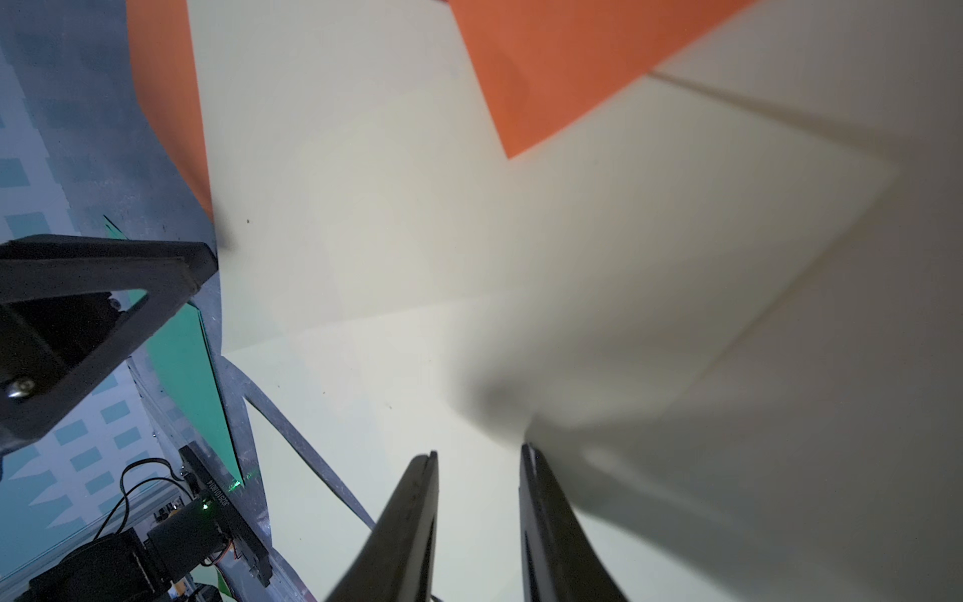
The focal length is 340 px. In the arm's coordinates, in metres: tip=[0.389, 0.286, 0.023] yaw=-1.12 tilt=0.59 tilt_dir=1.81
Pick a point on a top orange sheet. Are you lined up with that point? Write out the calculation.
Top orange sheet: pixel (556, 53)
Spot straight below the gripper: (497, 455)
Offset right in the image ~ 0.013 m
Offset up in the image ~ 0.097 m
Image right, in the arm's axes = (cos(yaw), sin(yaw)) = (cos(-1.12), sin(-1.12)) = (0.436, -0.900)
Image up, in the arm's axes = (-sin(yaw), cos(yaw)) = (0.900, 0.436)
Move = offset right * image right + offset up * image up = 0.013 * (0.436, -0.900) + 0.097 * (0.900, 0.436) = (0.093, 0.031) m
New position = tip + move = (0.389, 0.286) + (0.093, 0.031) = (0.482, 0.317) m
Distance to move = sqrt(0.093**2 + 0.031**2) = 0.098 m
Lined up (within 0.02 m)? 0.098 >= 0.02, so no
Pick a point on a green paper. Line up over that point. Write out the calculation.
Green paper: pixel (178, 354)
Spot straight below the gripper: (497, 455)
Offset right in the image ~ -0.334 m
Offset up in the image ~ -0.074 m, after correcting for the viewing angle (in raw pixels, the point is above the landing spot)
Image right, in the arm's axes = (cos(yaw), sin(yaw)) = (cos(-1.12), sin(-1.12)) = (0.436, -0.900)
Image up, in the arm's axes = (-sin(yaw), cos(yaw)) = (0.900, 0.436)
Move = offset right * image right + offset up * image up = -0.334 * (0.436, -0.900) + (-0.074) * (0.900, 0.436) = (-0.212, 0.268) m
New position = tip + move = (0.389, 0.286) + (-0.212, 0.268) = (0.177, 0.554) m
Distance to move = sqrt((-0.212)**2 + 0.268**2) = 0.342 m
Lined up before moving (within 0.02 m)? 0.342 >= 0.02, so no
